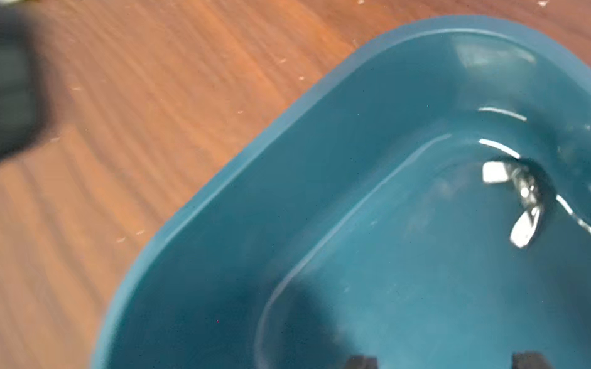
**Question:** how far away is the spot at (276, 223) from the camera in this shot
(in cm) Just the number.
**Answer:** 17.1

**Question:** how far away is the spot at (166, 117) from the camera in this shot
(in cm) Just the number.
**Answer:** 25.4

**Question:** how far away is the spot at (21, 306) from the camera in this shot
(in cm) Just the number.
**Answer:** 25.9

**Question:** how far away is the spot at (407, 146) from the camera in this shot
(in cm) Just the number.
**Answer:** 17.8

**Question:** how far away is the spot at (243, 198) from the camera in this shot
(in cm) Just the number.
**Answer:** 15.1

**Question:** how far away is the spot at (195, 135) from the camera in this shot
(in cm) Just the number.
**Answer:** 24.2

